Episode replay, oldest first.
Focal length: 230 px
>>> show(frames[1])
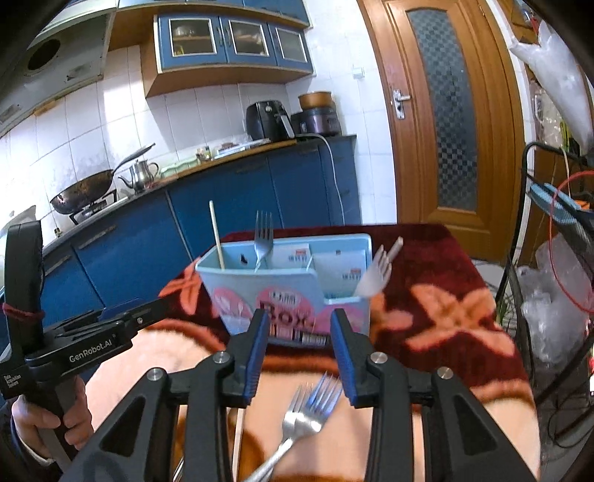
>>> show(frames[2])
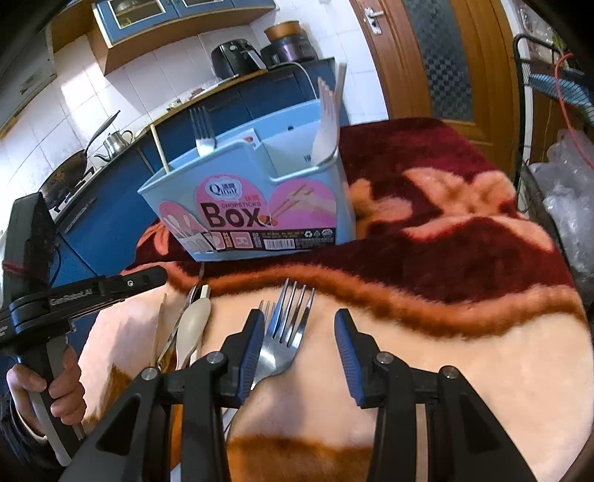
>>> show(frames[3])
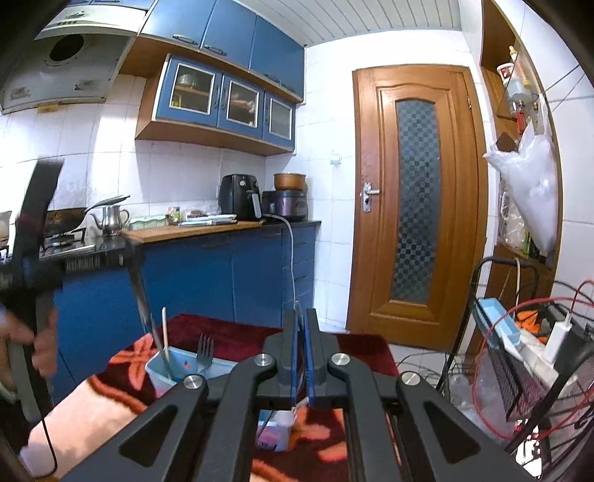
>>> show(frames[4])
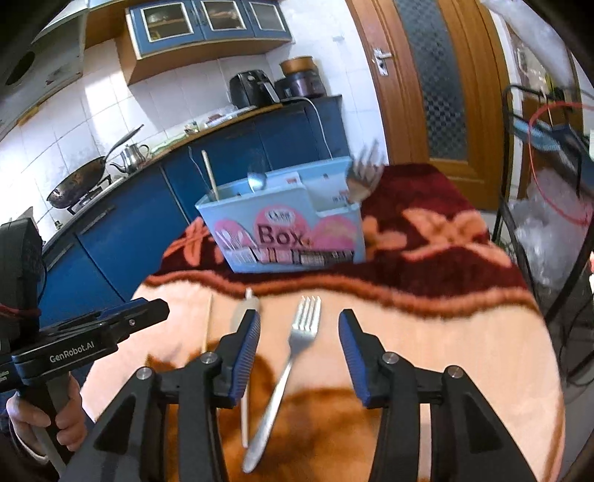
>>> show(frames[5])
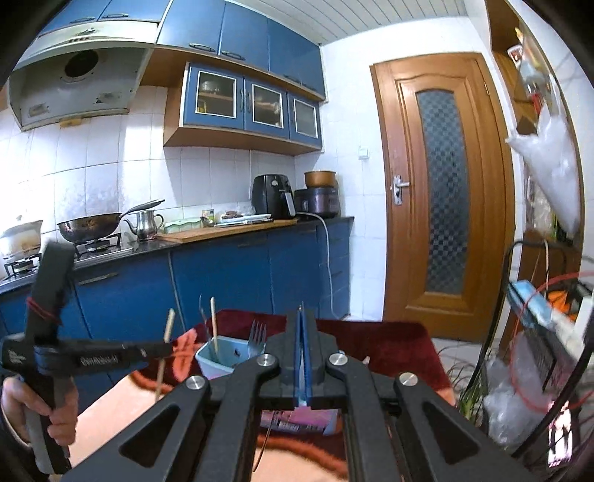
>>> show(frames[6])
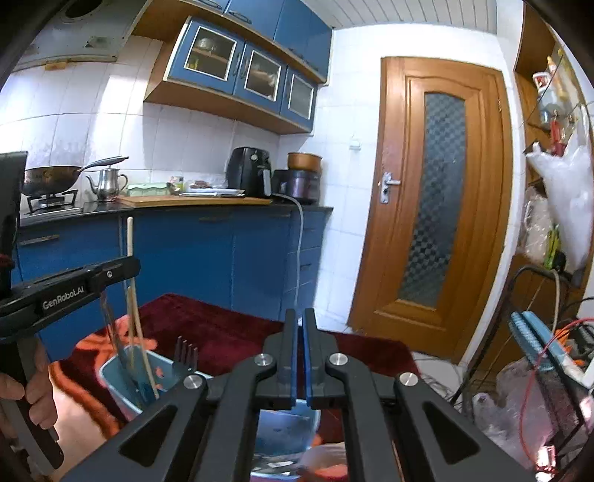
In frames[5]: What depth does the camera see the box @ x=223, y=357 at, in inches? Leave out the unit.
12.5

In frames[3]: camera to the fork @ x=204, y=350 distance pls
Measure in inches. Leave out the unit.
10.2

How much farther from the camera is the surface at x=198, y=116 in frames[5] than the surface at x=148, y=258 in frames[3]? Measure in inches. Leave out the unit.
7.4

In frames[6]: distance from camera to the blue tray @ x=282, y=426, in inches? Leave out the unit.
6.2

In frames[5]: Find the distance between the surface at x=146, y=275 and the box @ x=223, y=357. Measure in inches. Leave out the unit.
21.2

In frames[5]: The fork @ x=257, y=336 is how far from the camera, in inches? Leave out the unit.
11.5

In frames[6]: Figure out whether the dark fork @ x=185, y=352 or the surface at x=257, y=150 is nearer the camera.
dark fork @ x=185, y=352

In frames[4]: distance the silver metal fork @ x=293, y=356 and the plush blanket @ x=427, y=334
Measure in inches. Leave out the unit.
4.6

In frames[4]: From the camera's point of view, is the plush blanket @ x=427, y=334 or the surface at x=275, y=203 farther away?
surface at x=275, y=203

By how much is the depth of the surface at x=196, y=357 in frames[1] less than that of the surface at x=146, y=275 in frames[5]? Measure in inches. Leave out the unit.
15.9

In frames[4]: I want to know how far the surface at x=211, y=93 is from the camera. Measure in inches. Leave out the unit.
43.1

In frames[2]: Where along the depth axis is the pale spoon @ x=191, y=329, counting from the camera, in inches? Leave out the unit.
6.3

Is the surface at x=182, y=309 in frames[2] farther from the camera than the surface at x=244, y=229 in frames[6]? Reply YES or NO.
NO.

